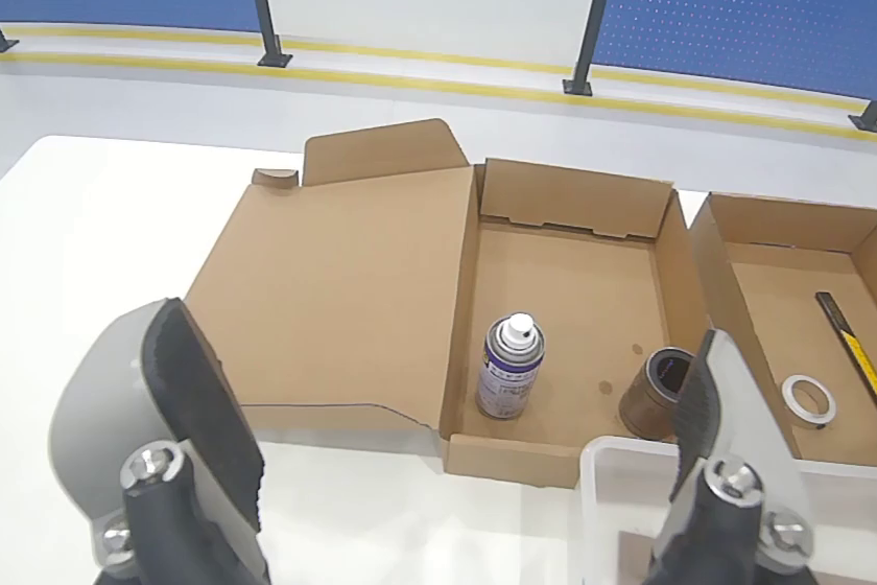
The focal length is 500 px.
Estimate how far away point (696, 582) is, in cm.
6.9
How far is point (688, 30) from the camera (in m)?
2.193
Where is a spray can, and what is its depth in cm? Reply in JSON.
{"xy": [516, 347], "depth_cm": 35.0}
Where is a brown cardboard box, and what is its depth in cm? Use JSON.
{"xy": [349, 294], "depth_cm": 45.0}
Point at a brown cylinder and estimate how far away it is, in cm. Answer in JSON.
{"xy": [650, 397], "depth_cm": 38.4}
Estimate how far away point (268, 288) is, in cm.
47.4
